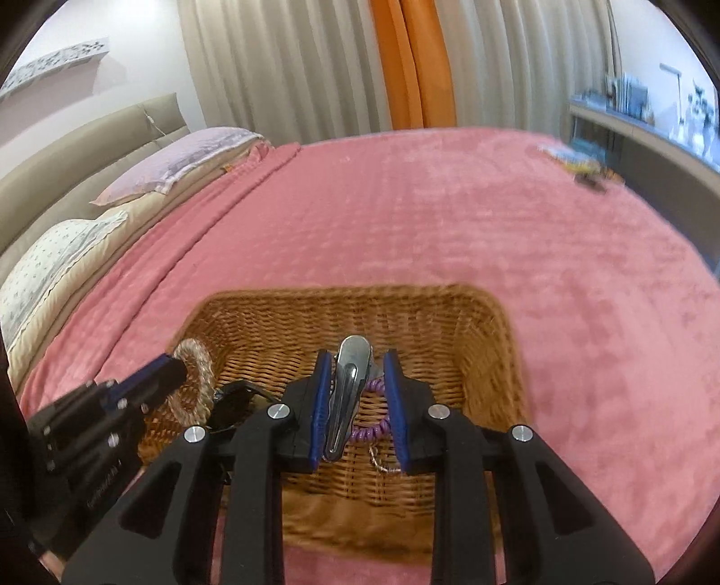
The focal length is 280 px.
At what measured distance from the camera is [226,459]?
0.199ft

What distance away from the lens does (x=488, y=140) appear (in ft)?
2.595

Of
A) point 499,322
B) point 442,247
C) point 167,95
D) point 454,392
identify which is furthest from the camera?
point 167,95

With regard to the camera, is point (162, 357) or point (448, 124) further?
point (448, 124)

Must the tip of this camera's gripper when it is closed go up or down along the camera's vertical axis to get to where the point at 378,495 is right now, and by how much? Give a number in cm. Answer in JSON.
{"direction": "down", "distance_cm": 10.0}

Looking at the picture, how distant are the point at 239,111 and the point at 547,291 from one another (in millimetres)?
2186

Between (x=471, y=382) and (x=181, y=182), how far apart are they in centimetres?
94.0

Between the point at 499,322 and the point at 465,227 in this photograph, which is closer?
the point at 499,322

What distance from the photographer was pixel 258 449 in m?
0.061

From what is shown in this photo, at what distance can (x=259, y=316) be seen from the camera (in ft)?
0.856

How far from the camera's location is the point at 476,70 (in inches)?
46.74

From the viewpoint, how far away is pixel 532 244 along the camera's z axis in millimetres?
326

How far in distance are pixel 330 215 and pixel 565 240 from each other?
399 mm

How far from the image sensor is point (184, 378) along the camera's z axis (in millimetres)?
139

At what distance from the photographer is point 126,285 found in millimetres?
447

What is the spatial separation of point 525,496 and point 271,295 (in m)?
0.241

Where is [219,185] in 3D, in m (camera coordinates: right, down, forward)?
(-0.485, -0.372, 0.829)

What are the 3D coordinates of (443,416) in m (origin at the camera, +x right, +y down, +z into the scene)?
(0.026, 0.038, 0.077)

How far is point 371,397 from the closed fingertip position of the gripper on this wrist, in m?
0.092

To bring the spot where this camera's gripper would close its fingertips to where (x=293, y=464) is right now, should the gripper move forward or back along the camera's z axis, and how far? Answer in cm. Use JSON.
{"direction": "back", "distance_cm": 6.6}

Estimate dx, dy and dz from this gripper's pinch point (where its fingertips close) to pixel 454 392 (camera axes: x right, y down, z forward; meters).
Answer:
(0.073, 0.041, 0.068)

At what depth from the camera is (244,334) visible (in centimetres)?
27.5

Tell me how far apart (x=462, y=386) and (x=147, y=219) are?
2.724ft

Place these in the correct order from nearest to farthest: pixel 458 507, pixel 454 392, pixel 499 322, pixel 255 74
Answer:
pixel 458 507
pixel 499 322
pixel 454 392
pixel 255 74

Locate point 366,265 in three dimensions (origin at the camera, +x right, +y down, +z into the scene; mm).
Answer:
(10, -35, 353)

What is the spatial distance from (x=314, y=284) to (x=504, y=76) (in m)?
1.852

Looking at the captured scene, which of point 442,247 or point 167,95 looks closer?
point 442,247
